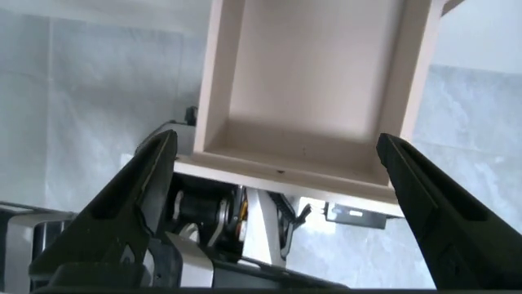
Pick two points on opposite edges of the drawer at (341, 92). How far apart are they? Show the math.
Real size ≈ 35.8 cm
Endpoints: (204, 64), (418, 108)
Apparent size = √((418 - 204)² + (108 - 64)²) = 218 px
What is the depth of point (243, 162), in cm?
46.6
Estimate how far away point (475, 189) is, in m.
0.817
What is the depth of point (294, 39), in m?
0.559
